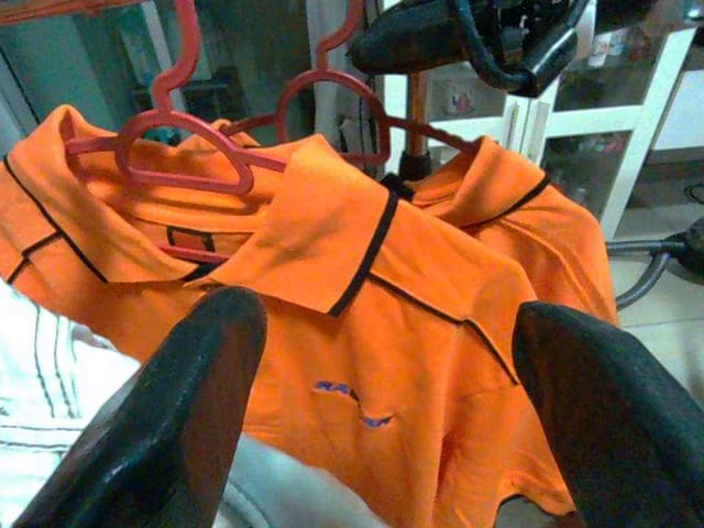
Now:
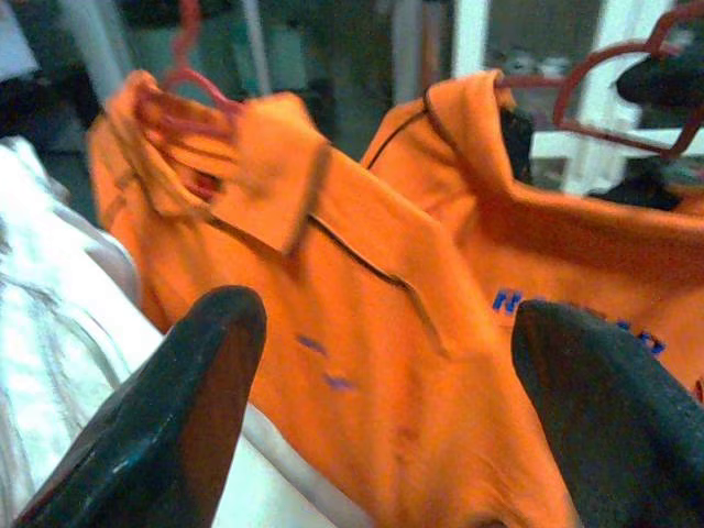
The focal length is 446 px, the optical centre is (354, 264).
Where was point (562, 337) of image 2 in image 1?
on the gripper
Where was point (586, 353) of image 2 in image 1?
on the gripper
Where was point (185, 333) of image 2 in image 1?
on the gripper
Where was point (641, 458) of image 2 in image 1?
on the gripper
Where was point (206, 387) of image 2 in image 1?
on the gripper
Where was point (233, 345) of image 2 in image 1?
on the gripper
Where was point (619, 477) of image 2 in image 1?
on the gripper
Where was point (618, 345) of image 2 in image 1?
on the gripper
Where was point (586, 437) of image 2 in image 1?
on the gripper
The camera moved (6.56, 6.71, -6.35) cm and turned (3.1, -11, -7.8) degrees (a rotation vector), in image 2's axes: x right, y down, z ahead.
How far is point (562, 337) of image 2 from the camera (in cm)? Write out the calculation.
In image 1: it moves with the camera, so can't triangulate
Depth by eye ≈ 8.3 cm
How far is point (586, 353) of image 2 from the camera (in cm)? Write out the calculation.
In image 1: it moves with the camera, so can't triangulate
Depth by eye ≈ 7.4 cm
